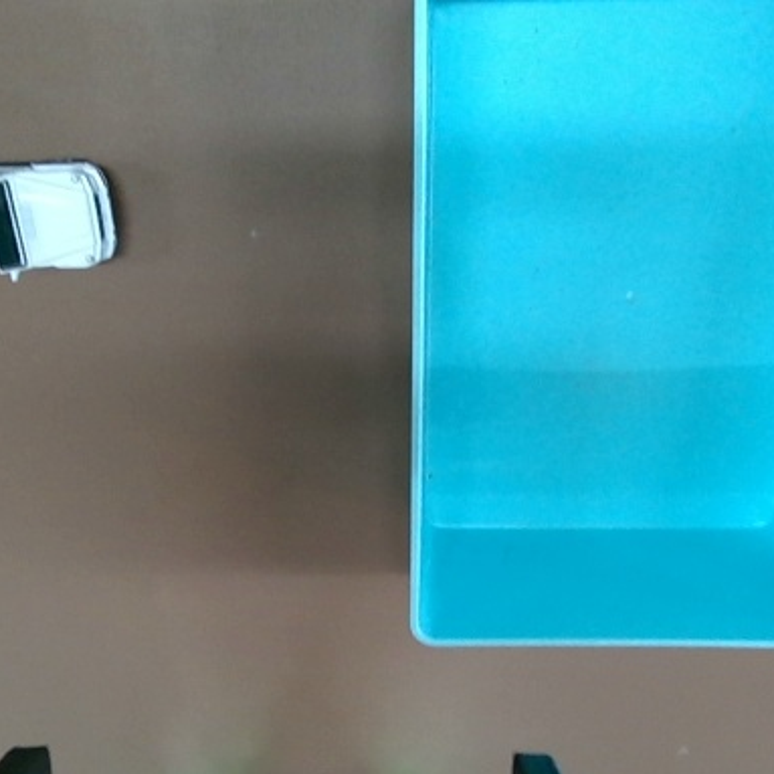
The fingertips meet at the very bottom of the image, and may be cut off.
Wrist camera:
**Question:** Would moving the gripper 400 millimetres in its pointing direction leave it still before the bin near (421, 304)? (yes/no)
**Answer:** No

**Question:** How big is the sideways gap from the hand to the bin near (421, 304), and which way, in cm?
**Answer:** My estimate is 4.7 centimetres to the right.

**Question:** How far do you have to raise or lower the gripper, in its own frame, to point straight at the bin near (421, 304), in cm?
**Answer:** The gripper should go 11.7 centimetres up.

